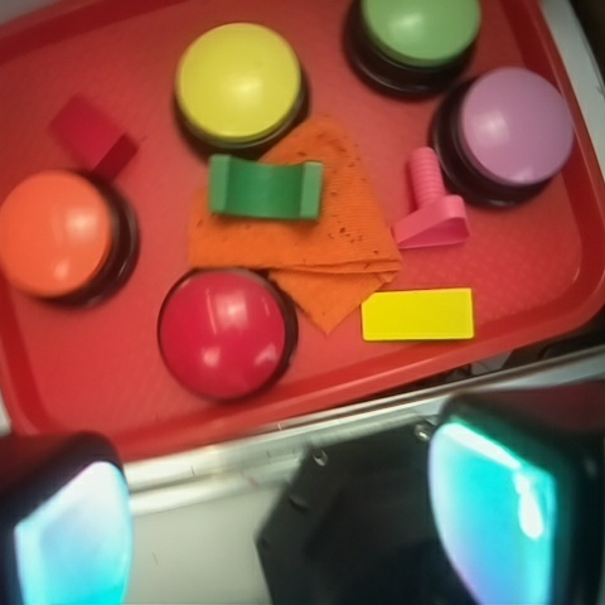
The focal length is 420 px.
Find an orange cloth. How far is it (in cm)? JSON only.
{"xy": [334, 259], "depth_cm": 24.6}
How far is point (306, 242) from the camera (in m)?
0.248
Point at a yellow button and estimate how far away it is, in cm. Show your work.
Position in the image: (238, 78)
Opposite edges: (177, 83), (300, 83)
Apparent span = 300 - 177 = 123 px
True span ≈ 7.2 cm
Depth = focal length × true span / apparent span = 420 × 7.2 / 123 = 24.6 cm
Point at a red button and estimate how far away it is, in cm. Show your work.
Position in the image: (227, 327)
Opposite edges: (159, 334), (296, 334)
Apparent span = 296 - 159 = 137 px
True span ≈ 8.1 cm
Depth = focal length × true span / apparent span = 420 × 8.1 / 137 = 24.8 cm
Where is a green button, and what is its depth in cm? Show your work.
Position in the image: (419, 32)
Opposite edges: (368, 34), (477, 34)
Apparent span = 477 - 368 = 109 px
True span ≈ 6.6 cm
Depth = focal length × true span / apparent span = 420 × 6.6 / 109 = 25.4 cm
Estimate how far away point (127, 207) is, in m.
0.263
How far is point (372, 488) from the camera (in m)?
0.217
